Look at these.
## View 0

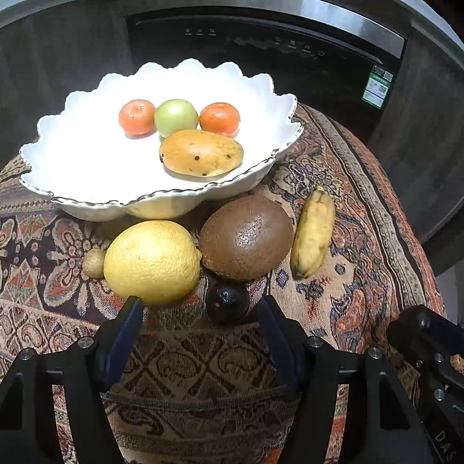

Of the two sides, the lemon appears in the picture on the left.
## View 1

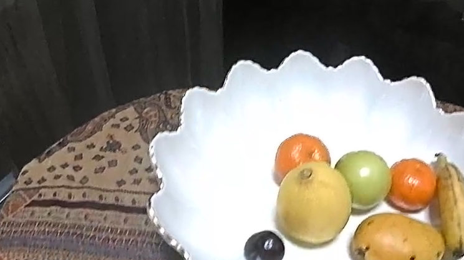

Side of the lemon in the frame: right.
